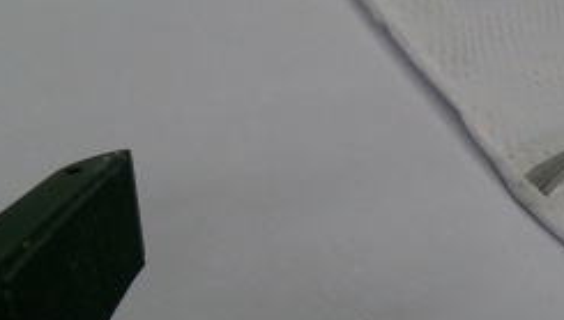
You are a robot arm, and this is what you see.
Depth comparison between point 300,8 and point 532,288: which is farther?
Point 300,8
Depth comparison between point 486,268 and point 318,61: which is farther?
Point 318,61
Depth comparison between point 528,81 and point 357,173: which is farther?
Point 528,81
Does point 265,63 sit beyond the 40 cm mark from the camera? (yes/no)
No
How far do you reckon point 318,61 is from point 486,268?
11.6 cm
If I drew a straight line from point 532,288 to point 357,173, how long would it be?
7.1 cm
